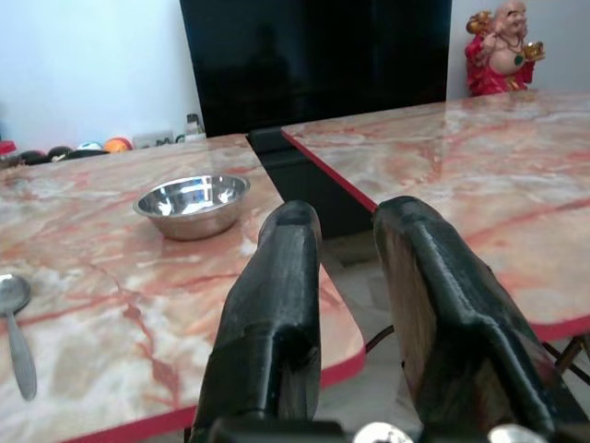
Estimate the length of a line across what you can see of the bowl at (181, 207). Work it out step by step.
Actual size: about 12.3 cm
Endpoints: (134, 207), (244, 207)
Size in the image = 244 - 134 = 110 px
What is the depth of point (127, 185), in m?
0.658
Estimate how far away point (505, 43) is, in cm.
140.2
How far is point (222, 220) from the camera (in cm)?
40.7
